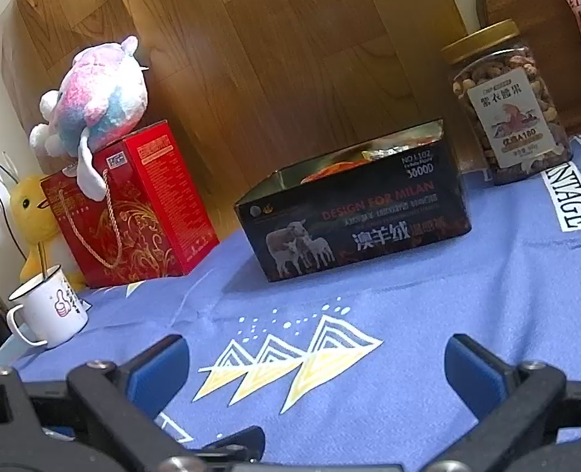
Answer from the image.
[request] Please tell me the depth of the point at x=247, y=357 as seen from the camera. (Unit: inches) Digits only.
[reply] 13.1
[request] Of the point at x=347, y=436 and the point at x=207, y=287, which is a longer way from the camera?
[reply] point at x=207, y=287
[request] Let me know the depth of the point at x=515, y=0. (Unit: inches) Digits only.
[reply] 16.3
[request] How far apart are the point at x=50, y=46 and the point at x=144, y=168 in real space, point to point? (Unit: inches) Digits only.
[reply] 13.0
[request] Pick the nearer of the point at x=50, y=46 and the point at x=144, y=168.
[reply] point at x=144, y=168
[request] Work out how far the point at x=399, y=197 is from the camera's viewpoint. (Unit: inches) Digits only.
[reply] 14.4
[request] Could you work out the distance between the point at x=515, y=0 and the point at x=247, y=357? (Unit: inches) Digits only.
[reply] 18.3
